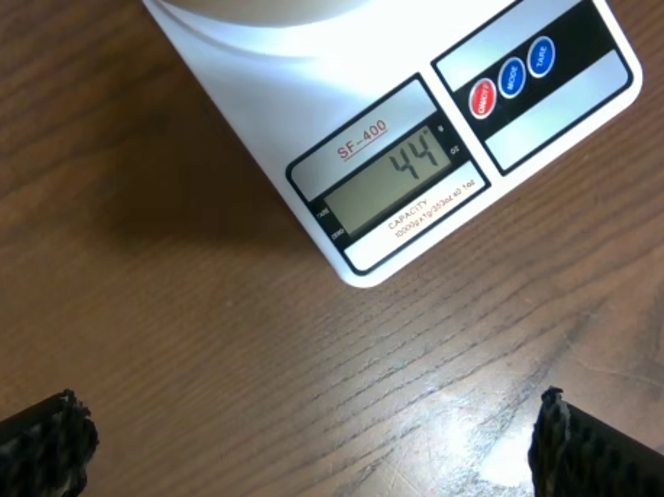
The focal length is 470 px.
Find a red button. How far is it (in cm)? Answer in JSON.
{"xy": [483, 94], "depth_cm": 19.1}
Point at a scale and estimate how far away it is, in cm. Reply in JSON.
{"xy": [400, 106], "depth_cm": 19.0}
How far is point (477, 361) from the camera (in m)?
0.21
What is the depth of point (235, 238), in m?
0.21
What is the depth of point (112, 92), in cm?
21.3
